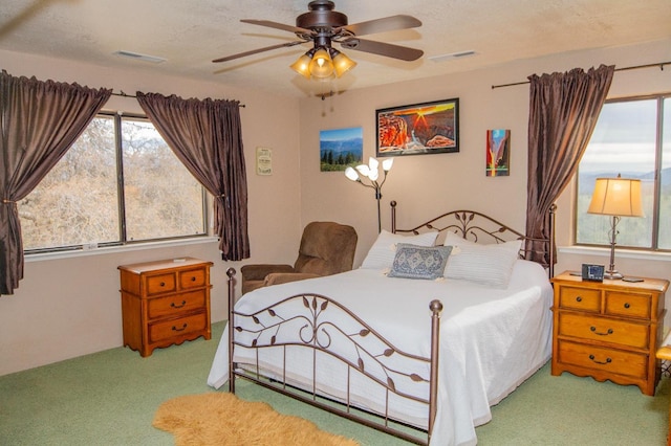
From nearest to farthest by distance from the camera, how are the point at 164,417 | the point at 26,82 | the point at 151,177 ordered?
the point at 164,417
the point at 26,82
the point at 151,177

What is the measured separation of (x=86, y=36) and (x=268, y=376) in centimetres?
265

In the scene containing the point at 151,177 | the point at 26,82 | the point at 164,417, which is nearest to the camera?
the point at 164,417

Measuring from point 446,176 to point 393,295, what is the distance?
187 cm

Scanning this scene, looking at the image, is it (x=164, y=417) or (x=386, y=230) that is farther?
(x=386, y=230)

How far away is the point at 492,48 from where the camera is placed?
394cm

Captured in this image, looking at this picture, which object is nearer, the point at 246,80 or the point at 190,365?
the point at 190,365

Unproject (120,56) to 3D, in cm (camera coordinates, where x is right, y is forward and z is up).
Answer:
(-171, 403, 133)

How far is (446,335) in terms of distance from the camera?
2652mm

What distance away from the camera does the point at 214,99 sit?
5148 mm

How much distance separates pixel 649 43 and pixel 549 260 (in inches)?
70.4

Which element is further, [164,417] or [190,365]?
[190,365]

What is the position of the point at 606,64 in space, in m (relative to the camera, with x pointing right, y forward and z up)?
(2.11, 3.95, 1.24)

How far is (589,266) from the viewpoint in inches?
142

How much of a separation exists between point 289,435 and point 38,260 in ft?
8.48

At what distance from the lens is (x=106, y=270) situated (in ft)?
14.6

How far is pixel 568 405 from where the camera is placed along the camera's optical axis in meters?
3.23

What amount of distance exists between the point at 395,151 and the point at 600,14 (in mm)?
2399

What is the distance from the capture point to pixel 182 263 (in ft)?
15.2

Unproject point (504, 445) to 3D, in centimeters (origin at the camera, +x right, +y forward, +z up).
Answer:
(92, 275, -121)

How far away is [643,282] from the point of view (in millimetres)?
3541

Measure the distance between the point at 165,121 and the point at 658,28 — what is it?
4.00m

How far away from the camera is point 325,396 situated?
9.95 feet
